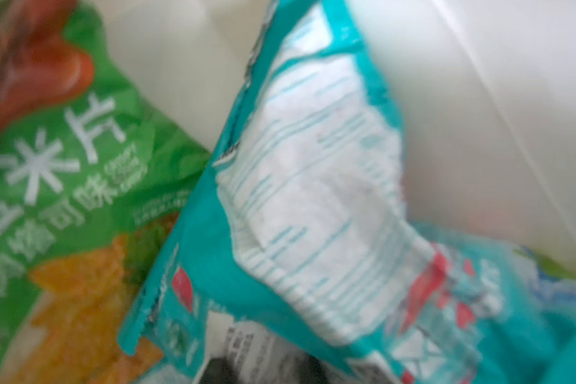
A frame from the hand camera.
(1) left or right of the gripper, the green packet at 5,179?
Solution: Hmm, left.
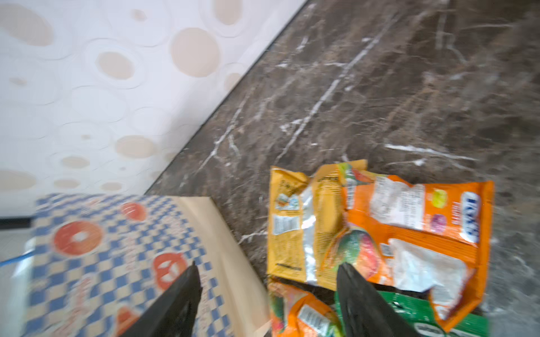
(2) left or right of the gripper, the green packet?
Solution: Hmm, right.
